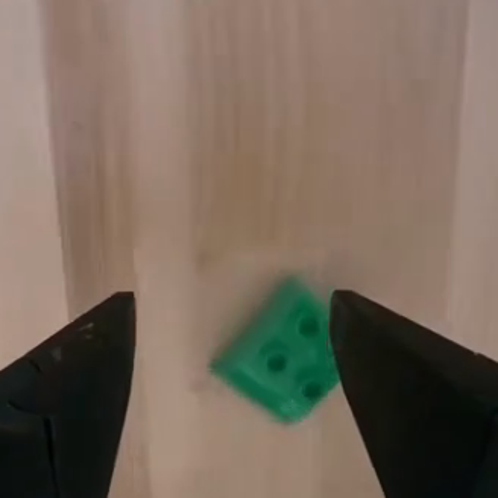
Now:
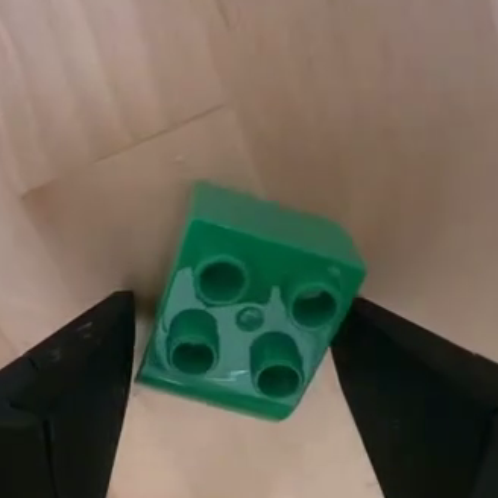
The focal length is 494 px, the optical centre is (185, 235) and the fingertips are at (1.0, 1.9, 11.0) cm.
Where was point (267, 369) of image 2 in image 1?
[306, 385]
